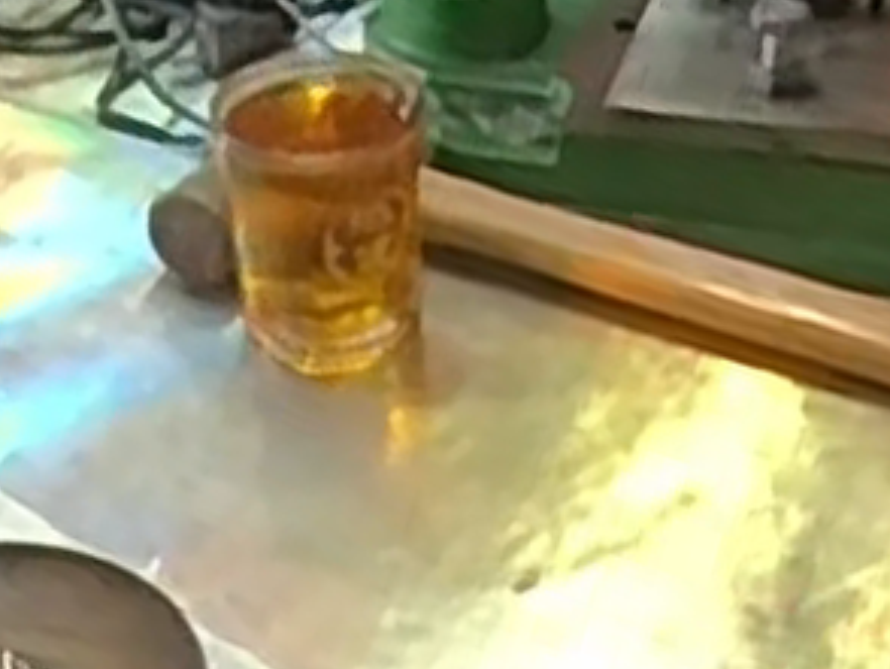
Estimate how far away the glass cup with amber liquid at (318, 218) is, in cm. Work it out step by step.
Endpoints: (318, 55), (318, 382)
Physical span ≈ 9.7 cm
Span in pixels = 382 − 55 = 327 px
Focal length ≈ 2040 px
Depth = focal length × physical span ÷ span in pixels = 2040 × 9.7 ÷ 327 = 60.5 cm
